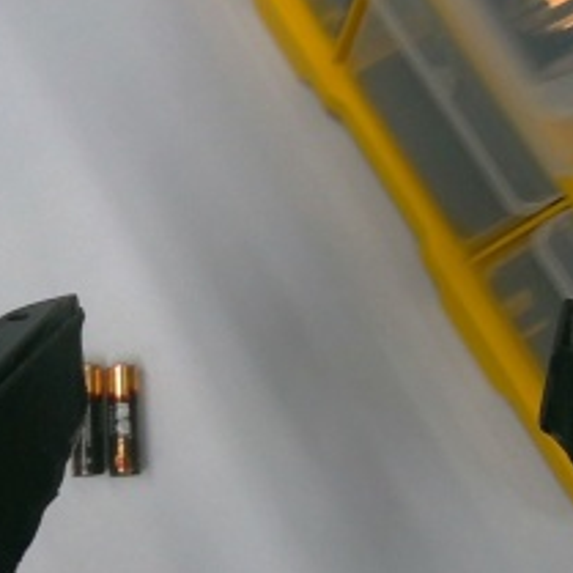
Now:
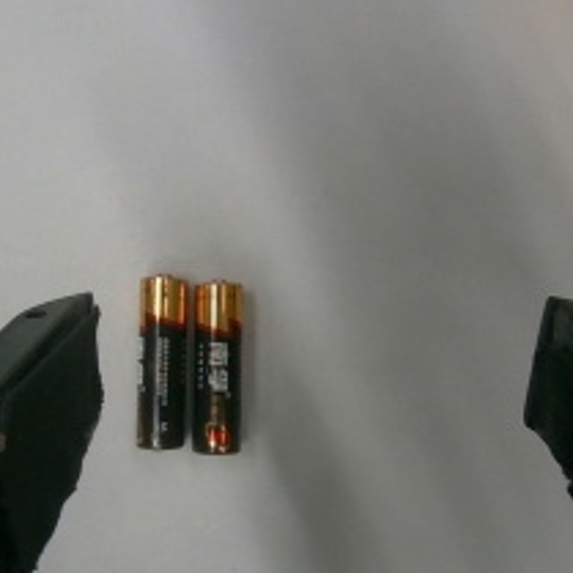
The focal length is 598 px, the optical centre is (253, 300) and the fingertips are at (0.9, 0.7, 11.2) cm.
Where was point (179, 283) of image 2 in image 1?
[95, 367]
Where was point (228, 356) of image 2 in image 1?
[129, 411]
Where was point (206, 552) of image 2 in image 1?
[123, 546]
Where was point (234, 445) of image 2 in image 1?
[136, 470]
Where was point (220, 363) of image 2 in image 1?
[124, 416]
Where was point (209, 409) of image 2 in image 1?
[118, 447]
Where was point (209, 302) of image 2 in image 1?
[115, 378]
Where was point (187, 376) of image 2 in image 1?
[103, 427]
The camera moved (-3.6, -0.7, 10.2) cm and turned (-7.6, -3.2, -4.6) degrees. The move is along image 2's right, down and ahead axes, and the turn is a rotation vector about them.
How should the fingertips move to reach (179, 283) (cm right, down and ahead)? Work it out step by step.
Same point in image 1: (95, 367)
Lens distortion: small
With the camera's turn undone = (95, 367) rotated by (7.6, 3.2, 4.6) degrees = (129, 276)
Parallax in x = 129 − 179 = -50 px
Pixels from centre = 129 − 253 = -124 px
Depth = (focal length × move right − pixels from centre × move ahead) / parallax = (598 × (-3.6) − (-124) × 10.2) / (-50) = (-2152.8 − (-1264.8)) / (-50) = -888 / (-50) = 17.8 cm
Right of the camera = (x − centre x) × depth / focal length = (179 − 253) × 17.8 / 598 = -2.2 cm
Down from the camera = (y − centre y) × depth / focal length = (283 − 300) × 17.8 / 598 = -0.5 cm
Offset = (right, down, depth) − fingertips = (-2.2, -0.5, 17.8) − (0.9, 0.7, 11.2) = (-3.1, -1.2, 6.6) cm
Would closing now pinch that exact spot? no
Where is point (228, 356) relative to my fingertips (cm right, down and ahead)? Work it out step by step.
Same point in image 1: (129, 411)
Lens distortion: small
With the camera's turn undone = (129, 411) rotated by (7.6, 3.2, 4.6) degrees = (160, 321)
Parallax in x = 160 − 228 = -68 px
Pixels from centre = 160 − 253 = -93 px
Depth = (focal length × move right − pixels from centre × move ahead) / parallax = (598 × (-3.6) − (-93) × 10.2) / (-68) = (-2152.8 − (-948.6)) / (-68) = -1204.2 / (-68) = 17.7 cm
Right of the camera = (x − centre x) × depth / focal length = (228 − 253) × 17.7 / 598 = -0.7 cm
Down from the camera = (y − centre y) × depth / focal length = (356 − 300) × 17.7 / 598 = 1.7 cm
Offset = (right, down, depth) − fingertips = (-0.7, 1.7, 17.7) − (0.9, 0.7, 11.2) = (-1.6, 1.0, 6.5) cm
Would closing now pinch that exact spot? no
